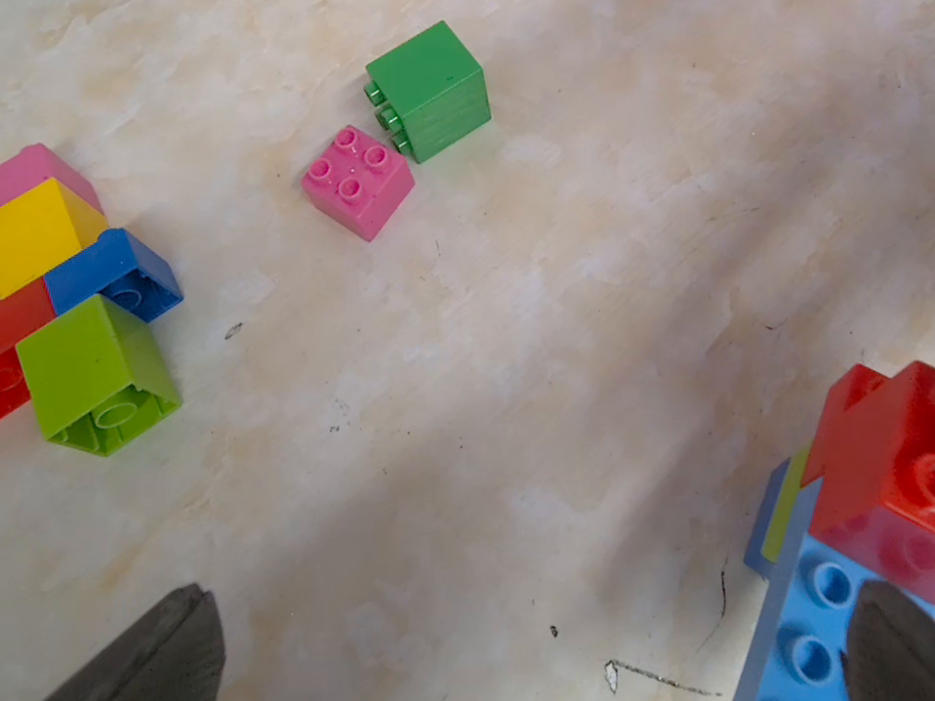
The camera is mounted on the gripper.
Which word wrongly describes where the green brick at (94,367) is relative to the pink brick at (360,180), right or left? right
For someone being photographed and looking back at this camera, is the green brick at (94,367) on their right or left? right
